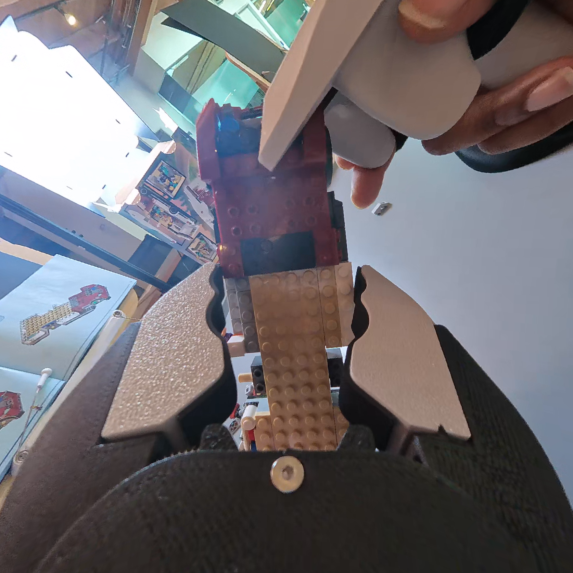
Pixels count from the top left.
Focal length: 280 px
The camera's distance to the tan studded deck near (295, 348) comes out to 12.6 cm.
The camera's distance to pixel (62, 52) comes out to 48.8 cm.
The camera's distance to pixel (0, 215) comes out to 408.3 cm.
